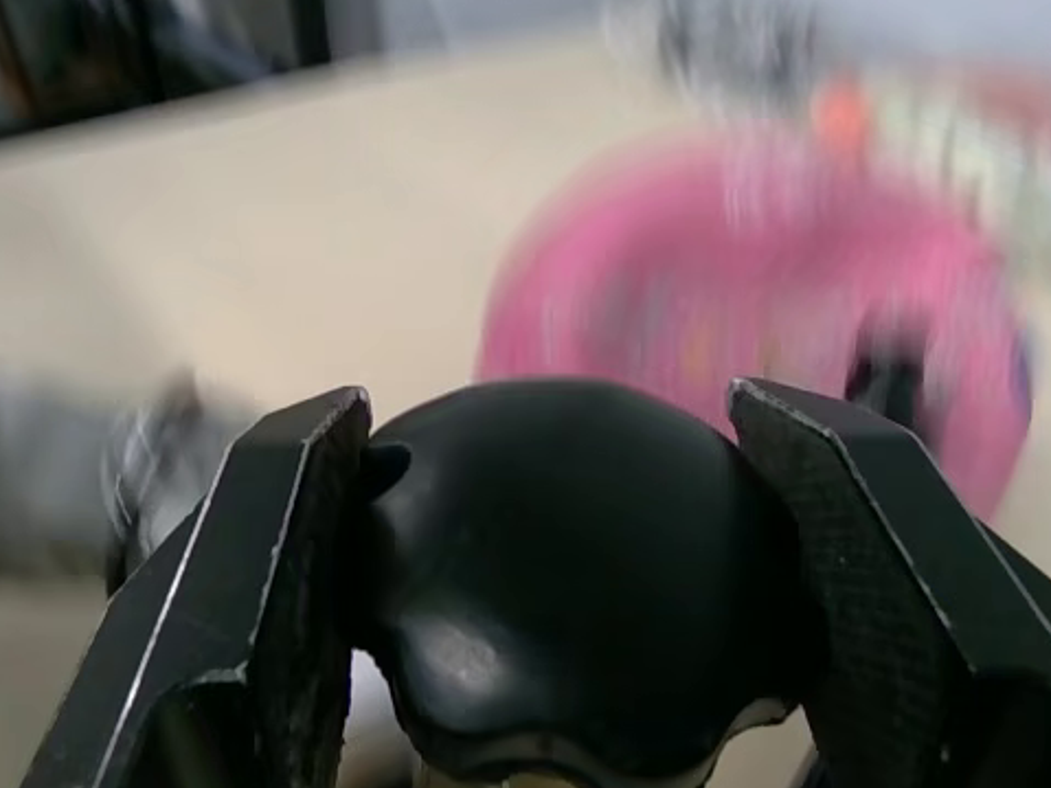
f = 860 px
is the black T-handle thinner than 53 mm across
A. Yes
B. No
A.

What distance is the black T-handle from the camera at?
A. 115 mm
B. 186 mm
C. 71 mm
C.

